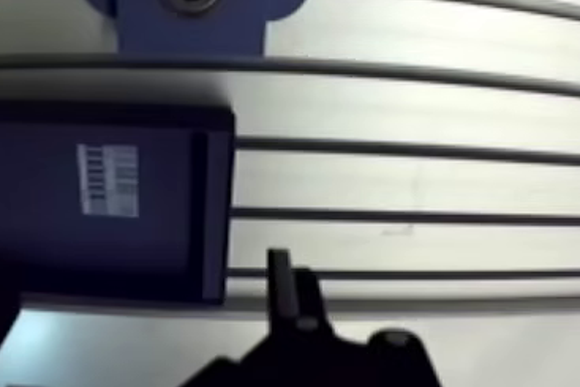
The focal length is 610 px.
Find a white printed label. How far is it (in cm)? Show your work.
Location: (106, 161)
Edges: (81, 180), (138, 180)
Apparent size = 138 - 81 = 57 px
Real size ≈ 3.6 cm
Distance from the camera = focal length * real size / apparent size = 610 * 3.6 / 57 = 38.5 cm
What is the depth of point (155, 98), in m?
0.34
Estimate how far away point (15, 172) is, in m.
0.36
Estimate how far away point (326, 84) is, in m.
0.34
